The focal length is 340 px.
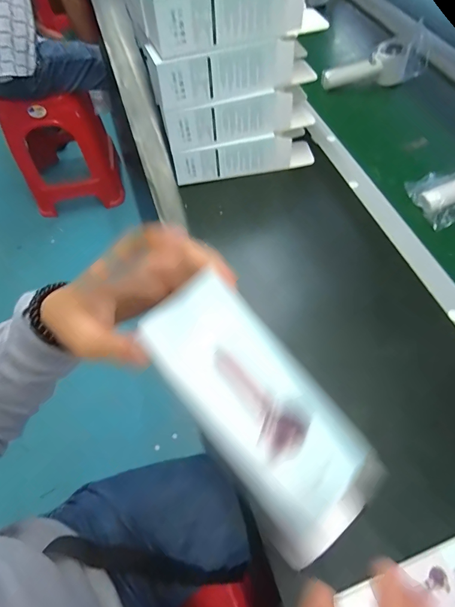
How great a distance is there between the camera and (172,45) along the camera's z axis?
40.6cm

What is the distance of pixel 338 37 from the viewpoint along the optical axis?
972mm

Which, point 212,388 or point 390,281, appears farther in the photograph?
point 390,281

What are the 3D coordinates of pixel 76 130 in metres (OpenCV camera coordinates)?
(-0.630, -0.723, 1.420)

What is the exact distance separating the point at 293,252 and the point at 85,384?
55.5 cm

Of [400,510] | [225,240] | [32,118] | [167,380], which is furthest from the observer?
[32,118]

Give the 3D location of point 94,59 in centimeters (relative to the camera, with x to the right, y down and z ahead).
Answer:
(-45.1, -83.0, 115.8)

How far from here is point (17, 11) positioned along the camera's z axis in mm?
974

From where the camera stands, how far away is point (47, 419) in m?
0.511

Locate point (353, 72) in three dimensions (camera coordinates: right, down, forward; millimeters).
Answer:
(247, -454, 667)

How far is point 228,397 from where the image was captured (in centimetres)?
20.6

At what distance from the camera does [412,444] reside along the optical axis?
0.393 m

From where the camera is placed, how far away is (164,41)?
401 mm

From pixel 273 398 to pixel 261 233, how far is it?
673 millimetres

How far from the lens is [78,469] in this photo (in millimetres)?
523

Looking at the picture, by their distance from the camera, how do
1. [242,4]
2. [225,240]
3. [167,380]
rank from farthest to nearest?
[225,240] > [242,4] > [167,380]

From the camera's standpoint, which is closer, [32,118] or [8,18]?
[8,18]

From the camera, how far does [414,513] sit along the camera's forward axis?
337 millimetres

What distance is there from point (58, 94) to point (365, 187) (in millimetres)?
1183

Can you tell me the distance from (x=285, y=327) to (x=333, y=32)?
850 millimetres

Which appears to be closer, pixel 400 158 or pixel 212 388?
pixel 212 388

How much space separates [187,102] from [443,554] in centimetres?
57.7

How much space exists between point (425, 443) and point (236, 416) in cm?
30.0
